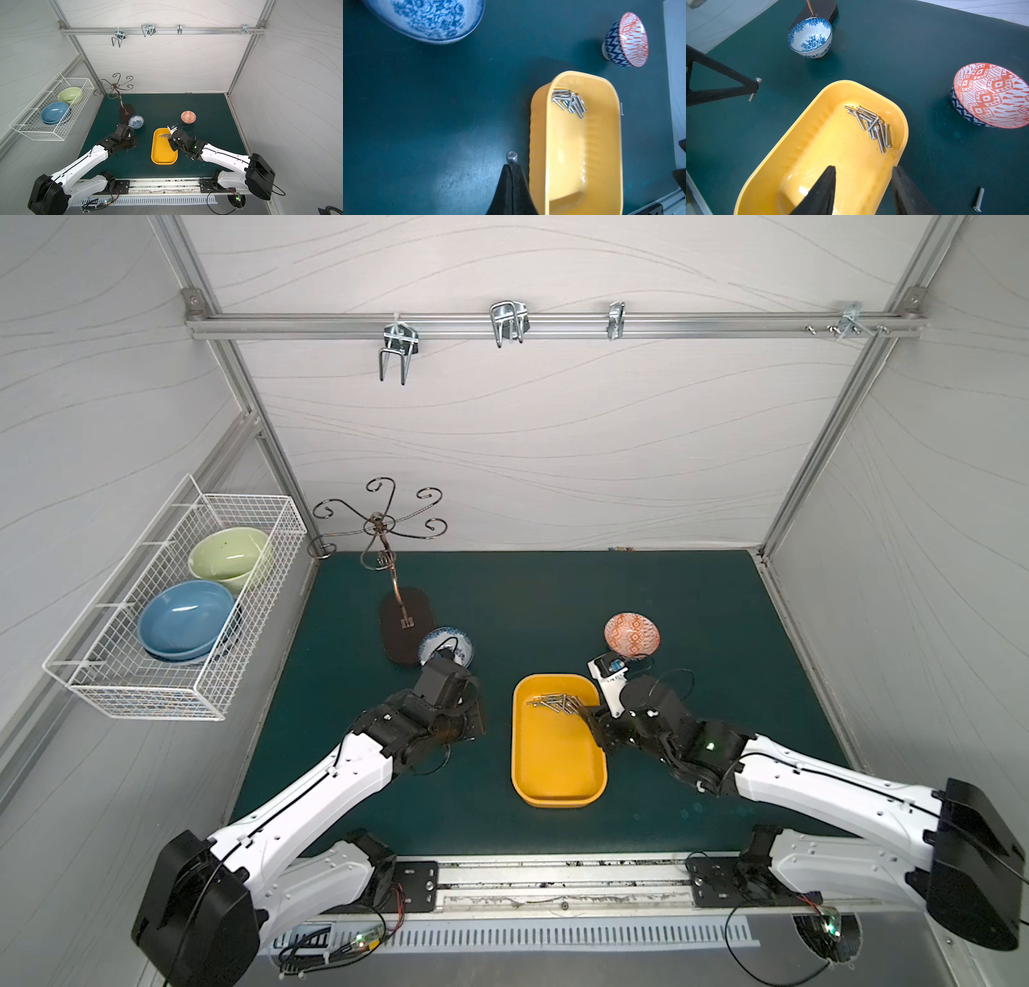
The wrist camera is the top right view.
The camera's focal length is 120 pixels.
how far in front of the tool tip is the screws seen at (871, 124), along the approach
0.142 m
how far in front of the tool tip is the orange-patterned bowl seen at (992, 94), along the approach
0.164 m
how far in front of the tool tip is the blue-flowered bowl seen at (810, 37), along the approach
0.332 m
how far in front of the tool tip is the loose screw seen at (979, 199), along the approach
0.047 m
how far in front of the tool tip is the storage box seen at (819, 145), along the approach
0.123 m
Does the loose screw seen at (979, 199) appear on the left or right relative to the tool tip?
Right
